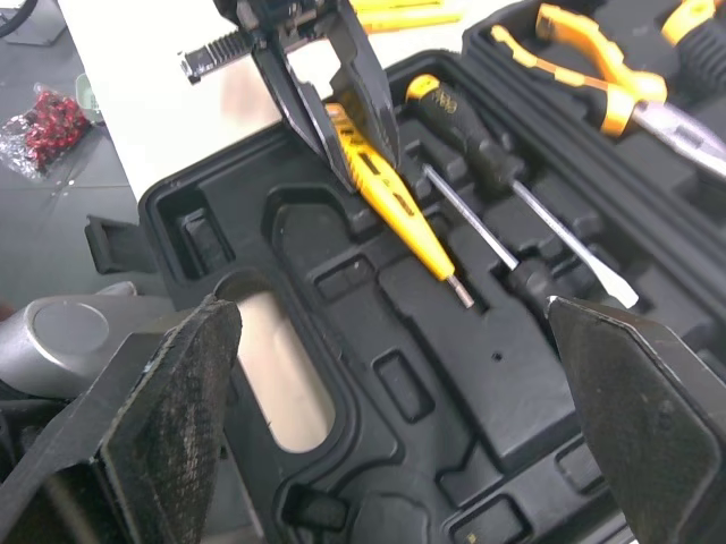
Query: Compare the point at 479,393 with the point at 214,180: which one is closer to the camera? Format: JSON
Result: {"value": "point at 479,393"}
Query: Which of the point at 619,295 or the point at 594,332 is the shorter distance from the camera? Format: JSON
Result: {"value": "point at 594,332"}
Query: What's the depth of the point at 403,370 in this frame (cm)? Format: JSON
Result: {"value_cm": 18.9}
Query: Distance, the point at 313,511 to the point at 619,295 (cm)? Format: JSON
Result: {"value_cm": 14.7}
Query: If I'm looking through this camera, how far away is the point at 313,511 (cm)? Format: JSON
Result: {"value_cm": 16.2}
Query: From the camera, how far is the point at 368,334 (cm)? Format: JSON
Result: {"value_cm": 19.6}
